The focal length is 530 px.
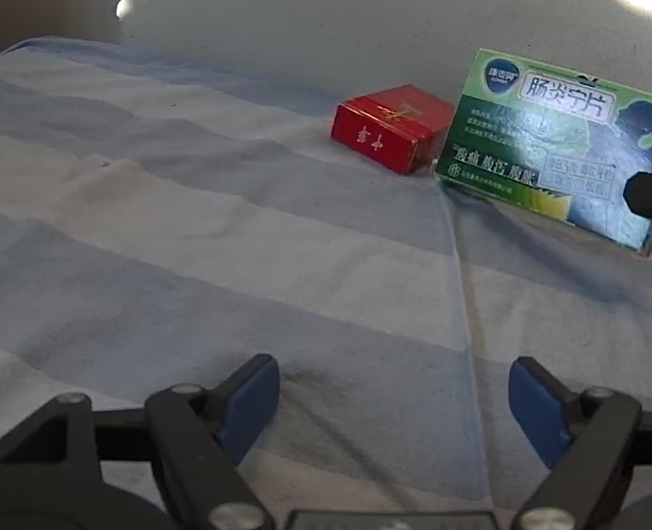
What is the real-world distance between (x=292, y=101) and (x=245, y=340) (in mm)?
222

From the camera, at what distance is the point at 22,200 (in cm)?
21.4

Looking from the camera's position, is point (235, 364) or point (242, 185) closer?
point (235, 364)

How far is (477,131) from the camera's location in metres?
0.260

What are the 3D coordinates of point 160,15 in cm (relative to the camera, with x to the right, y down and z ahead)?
(-13.9, -19.7, 37.8)

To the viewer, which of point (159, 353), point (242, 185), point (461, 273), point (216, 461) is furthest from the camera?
point (242, 185)

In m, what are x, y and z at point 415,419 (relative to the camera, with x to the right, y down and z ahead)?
(0.028, 0.051, 0.166)

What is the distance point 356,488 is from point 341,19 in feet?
1.061

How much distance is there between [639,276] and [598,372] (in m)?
0.100

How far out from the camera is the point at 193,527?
0.065 metres

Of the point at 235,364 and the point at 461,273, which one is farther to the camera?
the point at 461,273

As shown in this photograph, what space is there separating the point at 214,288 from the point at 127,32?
30.7 cm

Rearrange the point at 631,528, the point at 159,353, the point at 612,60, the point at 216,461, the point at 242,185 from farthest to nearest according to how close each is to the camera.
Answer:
the point at 612,60
the point at 242,185
the point at 159,353
the point at 216,461
the point at 631,528

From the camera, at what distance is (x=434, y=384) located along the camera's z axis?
17.9 cm

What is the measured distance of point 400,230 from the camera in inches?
9.91

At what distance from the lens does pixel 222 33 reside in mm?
379

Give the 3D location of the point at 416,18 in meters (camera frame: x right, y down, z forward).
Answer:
(0.062, -0.176, 0.345)

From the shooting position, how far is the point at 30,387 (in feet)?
0.476

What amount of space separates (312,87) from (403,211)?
17.0 cm

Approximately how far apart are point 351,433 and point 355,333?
1.74 inches

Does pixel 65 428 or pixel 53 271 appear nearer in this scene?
pixel 65 428

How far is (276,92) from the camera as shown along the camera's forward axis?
362 mm

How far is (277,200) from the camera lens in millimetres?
252
